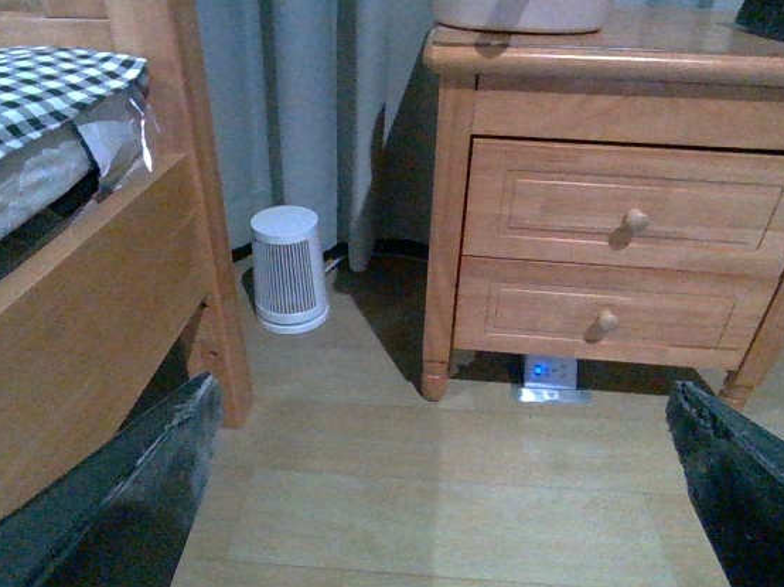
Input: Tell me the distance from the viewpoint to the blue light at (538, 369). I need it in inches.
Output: 34.6 in
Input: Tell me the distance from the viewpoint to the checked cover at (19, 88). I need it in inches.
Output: 16.0 in
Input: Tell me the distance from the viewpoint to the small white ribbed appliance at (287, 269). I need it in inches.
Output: 36.2 in
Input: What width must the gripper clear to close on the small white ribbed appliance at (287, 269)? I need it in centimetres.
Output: 11.9 cm
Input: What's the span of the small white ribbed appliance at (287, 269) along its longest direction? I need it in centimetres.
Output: 22.1 cm
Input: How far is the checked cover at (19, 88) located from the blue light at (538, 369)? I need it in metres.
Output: 0.741 m
